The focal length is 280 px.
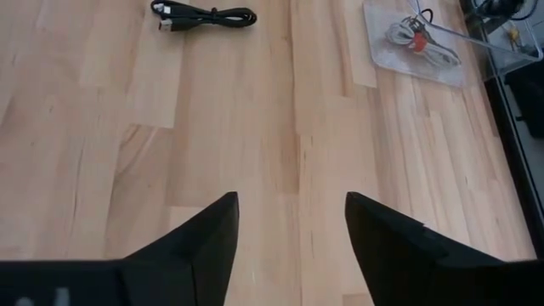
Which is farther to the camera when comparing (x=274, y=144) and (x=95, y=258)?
(x=274, y=144)

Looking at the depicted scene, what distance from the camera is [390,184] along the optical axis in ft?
1.176

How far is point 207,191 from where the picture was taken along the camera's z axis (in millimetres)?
276

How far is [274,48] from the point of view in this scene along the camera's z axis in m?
0.363

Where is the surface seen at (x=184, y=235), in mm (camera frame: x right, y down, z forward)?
(-21, 20, 68)

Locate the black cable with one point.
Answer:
(204, 14)

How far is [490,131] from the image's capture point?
1.532 ft

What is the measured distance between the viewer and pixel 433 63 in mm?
447

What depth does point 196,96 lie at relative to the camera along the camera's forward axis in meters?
0.304

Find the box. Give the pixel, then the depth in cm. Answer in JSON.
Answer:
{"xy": [417, 42], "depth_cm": 43.6}

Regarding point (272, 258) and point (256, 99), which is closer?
point (272, 258)

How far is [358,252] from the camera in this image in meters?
0.095

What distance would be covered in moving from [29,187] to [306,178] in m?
0.260

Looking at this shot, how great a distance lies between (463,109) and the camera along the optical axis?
0.461 metres

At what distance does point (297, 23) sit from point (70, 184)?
1.112 ft

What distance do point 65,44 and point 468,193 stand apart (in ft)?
1.783

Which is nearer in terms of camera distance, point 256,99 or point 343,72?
point 256,99

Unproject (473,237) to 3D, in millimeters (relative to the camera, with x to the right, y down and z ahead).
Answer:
(283, 115, 379)

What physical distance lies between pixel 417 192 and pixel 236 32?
12.56 inches
